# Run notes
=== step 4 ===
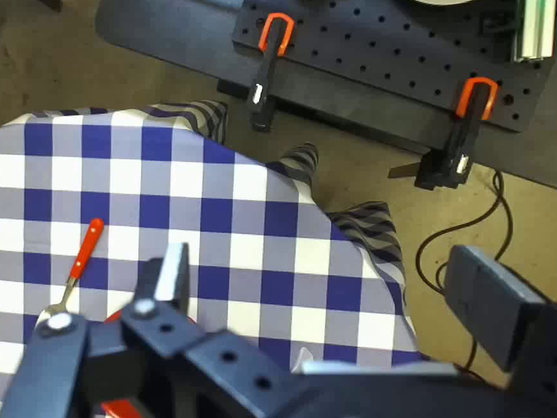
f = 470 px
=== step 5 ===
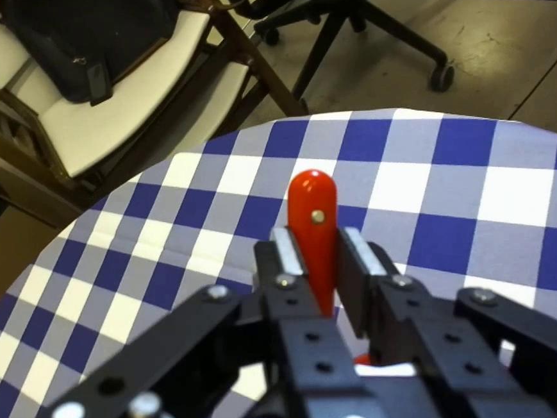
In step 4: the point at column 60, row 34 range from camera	130.8 cm
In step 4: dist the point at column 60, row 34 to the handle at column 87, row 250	98.9 cm
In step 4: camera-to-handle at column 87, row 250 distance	59.1 cm
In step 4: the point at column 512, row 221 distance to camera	129.4 cm
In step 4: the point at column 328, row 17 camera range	48.8 cm
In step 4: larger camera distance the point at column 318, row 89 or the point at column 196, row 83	the point at column 196, row 83
